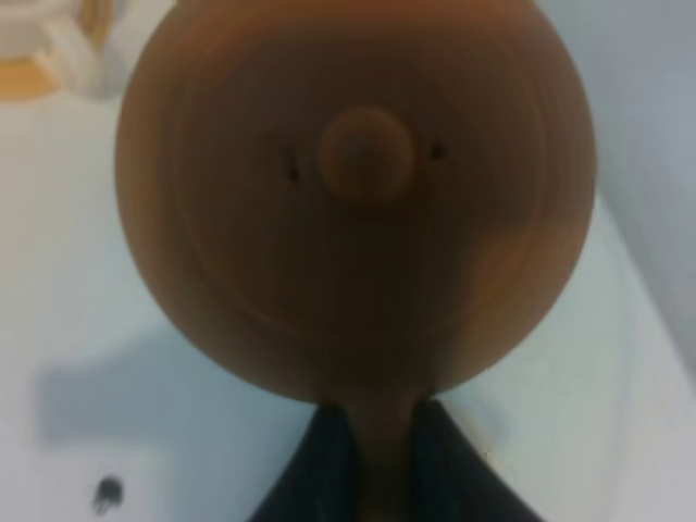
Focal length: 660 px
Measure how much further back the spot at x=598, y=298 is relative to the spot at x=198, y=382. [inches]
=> 4.2 in
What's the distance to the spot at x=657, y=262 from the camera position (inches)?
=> 14.2 in
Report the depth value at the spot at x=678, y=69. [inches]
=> 12.1 in
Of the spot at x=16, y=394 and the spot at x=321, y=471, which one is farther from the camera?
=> the spot at x=16, y=394
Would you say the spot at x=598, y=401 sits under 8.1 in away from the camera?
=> no
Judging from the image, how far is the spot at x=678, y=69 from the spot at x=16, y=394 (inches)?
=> 11.9 in
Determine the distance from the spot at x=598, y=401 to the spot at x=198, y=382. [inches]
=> 8.2 in
